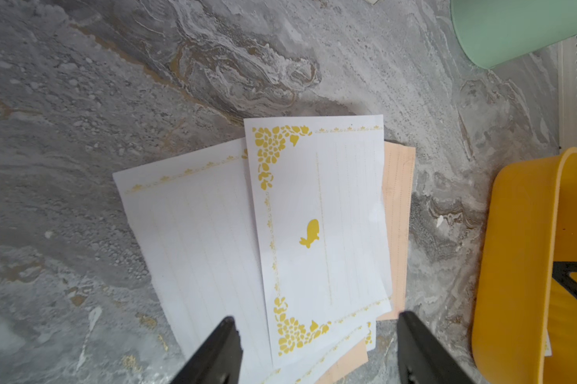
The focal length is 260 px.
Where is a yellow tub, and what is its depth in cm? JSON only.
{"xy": [554, 210], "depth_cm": 22.2}
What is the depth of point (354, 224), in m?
0.194
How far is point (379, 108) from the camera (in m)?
0.224
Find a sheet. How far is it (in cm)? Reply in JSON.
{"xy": [316, 161], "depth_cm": 17.9}
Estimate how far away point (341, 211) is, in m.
0.189
